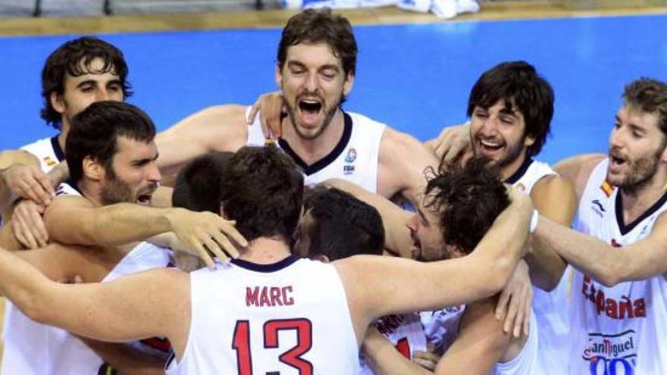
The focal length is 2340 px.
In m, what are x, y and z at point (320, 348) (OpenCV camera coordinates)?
(-0.04, 0.52, 7.49)

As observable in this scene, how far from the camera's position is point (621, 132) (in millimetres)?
10562

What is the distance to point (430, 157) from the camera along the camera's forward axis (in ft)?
37.4

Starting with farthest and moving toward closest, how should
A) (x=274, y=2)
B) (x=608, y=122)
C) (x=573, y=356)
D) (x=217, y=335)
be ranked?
(x=274, y=2) → (x=608, y=122) → (x=573, y=356) → (x=217, y=335)

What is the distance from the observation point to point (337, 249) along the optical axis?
8.00 m

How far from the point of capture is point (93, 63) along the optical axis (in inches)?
455

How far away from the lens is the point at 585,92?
76.9 feet

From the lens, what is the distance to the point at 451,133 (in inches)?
467

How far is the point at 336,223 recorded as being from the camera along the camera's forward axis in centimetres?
795

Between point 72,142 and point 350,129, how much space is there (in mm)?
2883

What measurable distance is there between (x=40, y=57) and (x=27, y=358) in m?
15.5

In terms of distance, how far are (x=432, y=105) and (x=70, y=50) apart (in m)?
11.2

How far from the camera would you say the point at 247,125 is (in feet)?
38.0

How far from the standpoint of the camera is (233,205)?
24.8ft

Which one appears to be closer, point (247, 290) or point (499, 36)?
point (247, 290)

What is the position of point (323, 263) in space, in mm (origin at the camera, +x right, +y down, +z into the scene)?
(-33, 247, 7629)

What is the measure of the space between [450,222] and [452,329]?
911mm

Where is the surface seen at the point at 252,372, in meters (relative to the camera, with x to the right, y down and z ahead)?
(-0.26, 0.59, 7.42)

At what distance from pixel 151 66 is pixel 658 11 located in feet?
22.6

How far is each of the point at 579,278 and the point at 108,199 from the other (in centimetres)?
282

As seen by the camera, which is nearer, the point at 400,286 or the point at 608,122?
the point at 400,286

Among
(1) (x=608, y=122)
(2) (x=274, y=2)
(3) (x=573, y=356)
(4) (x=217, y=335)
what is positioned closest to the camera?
(4) (x=217, y=335)
